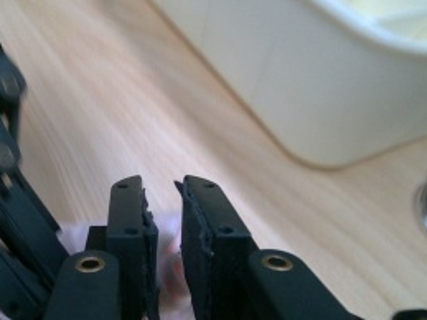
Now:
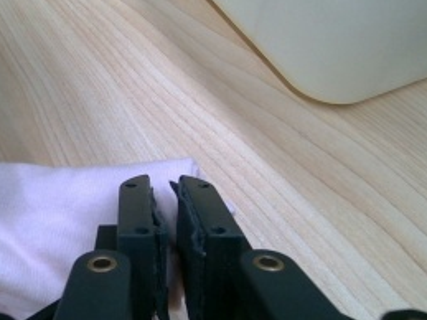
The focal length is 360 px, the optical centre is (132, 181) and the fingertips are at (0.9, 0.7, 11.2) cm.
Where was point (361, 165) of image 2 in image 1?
[348, 224]
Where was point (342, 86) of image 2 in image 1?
[330, 149]
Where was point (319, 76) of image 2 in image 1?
[310, 141]
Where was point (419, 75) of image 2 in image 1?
[400, 140]
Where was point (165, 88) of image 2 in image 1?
[173, 150]
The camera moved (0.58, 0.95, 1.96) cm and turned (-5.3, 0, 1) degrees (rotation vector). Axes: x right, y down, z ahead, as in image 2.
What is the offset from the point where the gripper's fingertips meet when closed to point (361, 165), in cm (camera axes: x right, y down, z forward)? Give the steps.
In image 1: (348, 224)
Lens distortion: small
Corrected for the turn = (348, 224) rotated by (5.3, 0, -1) degrees = (347, 187)
Parallax in y = 187 - 165 = 22 px
Pixels from centre = 187 - 181 = 6 px
Depth = (focal length · move down - pixels from centre · move ahead) / parallax = (360 · 0.95 - 6 · 1.96) / 22 = (342 - 11.76) / 22 = 330.24 / 22 = 15.0 cm
Right of the camera = (x - centre x) · depth / focal length = (361 - 132) · 15.0 / 360 = 9.5 cm
Down from the camera = (y - centre y) · depth / focal length = (165 - 181) · 15.0 / 360 = -0.7 cm
From the fingertips = (right, down, depth) - fingertips = (9.5, -0.7, 15.0) - (0.9, 0.7, 11.2) = (8.6, -1.4, 3.8) cm
Between the fingers? no
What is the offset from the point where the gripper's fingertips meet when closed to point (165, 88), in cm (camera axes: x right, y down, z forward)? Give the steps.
In image 1: (173, 150)
Lens distortion: small
Corrected for the turn = (173, 150) rotated by (5.3, 0, -1) degrees = (173, 115)
Parallax in y = 115 - 88 = 27 px
Pixels from centre = 115 - 181 = -66 px
Depth = (focal length · move down - pixels from centre · move ahead) / parallax = (360 · 0.95 - (-66) · 1.96) / 27 = (342 - (-129.36)) / 27 = 471.36 / 27 = 17.5 cm
Right of the camera = (x - centre x) · depth / focal length = (165 - 132) · 17.5 / 360 = 1.6 cm
Down from the camera = (y - centre y) · depth / focal length = (88 - 181) · 17.5 / 360 = -4.5 cm
From the fingertips = (right, down, depth) - fingertips = (1.6, -4.5, 17.5) - (0.9, 0.7, 11.2) = (0.7, -5.2, 6.3) cm
Between the fingers? no
